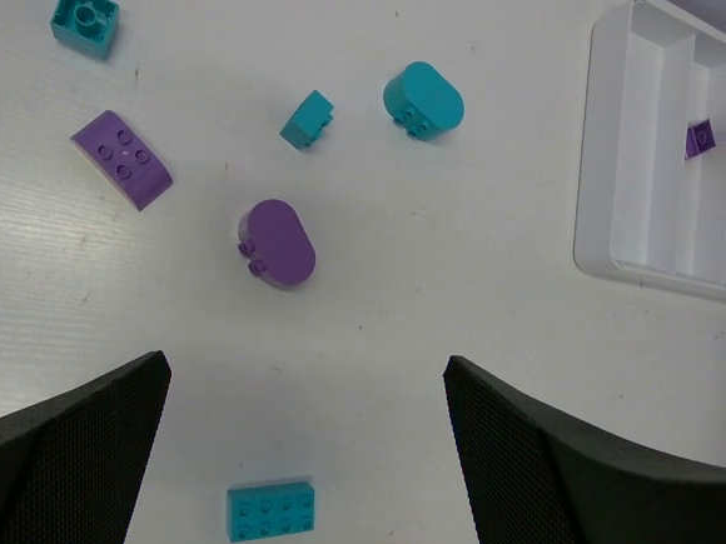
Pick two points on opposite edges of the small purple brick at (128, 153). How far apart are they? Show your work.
Real size: about 3.2 cm
Opposite edges: (107, 175), (142, 141)
Size in the image = sqrt((142 - 107)^2 + (175 - 141)^2) = 49 px
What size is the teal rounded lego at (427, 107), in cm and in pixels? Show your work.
Real size: about 5.9 cm
Opposite edges: (396, 76), (449, 129)
Size in the image = sqrt((449 - 396)^2 + (129 - 76)^2) = 75 px
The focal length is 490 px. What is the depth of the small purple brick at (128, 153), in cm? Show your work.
Depth = focal length * real size / size in the image = 490 * 3.2 / 49 = 32.0 cm
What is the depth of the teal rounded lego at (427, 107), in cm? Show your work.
Depth = focal length * real size / size in the image = 490 * 5.9 / 75 = 38.5 cm
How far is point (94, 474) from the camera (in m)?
0.104
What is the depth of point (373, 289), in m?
0.403
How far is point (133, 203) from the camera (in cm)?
32.6
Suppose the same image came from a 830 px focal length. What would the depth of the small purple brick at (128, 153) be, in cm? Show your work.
Depth = focal length * real size / size in the image = 830 * 3.2 / 49 = 54.2 cm
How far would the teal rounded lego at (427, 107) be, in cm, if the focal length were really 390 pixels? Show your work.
Depth = focal length * real size / size in the image = 390 * 5.9 / 75 = 30.7 cm
